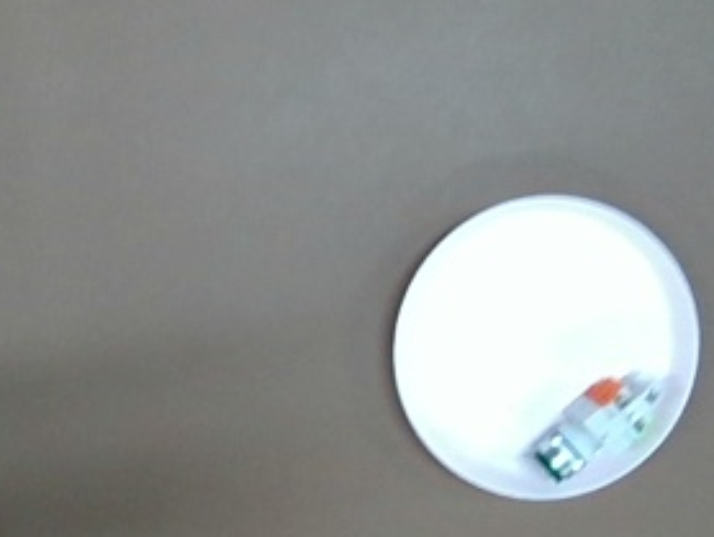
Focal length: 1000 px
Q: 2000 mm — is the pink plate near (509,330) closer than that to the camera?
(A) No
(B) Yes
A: (B)
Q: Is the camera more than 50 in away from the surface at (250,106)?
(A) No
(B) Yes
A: (A)
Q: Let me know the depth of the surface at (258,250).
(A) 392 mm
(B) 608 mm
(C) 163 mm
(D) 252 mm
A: (B)
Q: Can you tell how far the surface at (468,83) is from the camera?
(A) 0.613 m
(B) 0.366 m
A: (A)
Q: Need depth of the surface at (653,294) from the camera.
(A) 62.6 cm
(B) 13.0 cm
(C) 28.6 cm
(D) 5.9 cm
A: (A)
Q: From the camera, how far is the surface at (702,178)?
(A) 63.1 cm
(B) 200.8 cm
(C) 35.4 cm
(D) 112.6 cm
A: (A)
